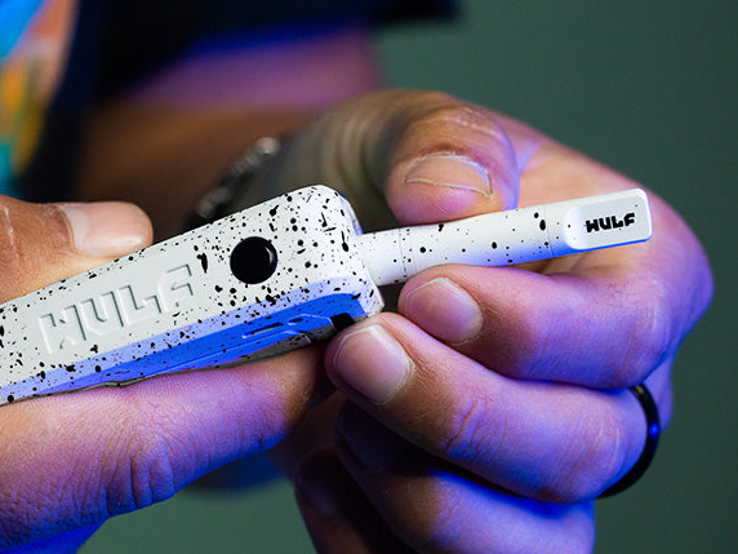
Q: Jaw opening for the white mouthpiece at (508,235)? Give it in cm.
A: 0.9 centimeters
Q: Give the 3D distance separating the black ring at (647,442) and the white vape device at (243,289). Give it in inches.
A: 4.7 inches
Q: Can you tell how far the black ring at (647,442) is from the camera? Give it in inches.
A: 10.5 inches
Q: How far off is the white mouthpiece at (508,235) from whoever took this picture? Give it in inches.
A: 8.1 inches
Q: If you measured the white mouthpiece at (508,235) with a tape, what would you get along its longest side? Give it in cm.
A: 5.1 centimeters
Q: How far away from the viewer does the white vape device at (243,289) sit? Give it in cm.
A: 19.2 centimeters
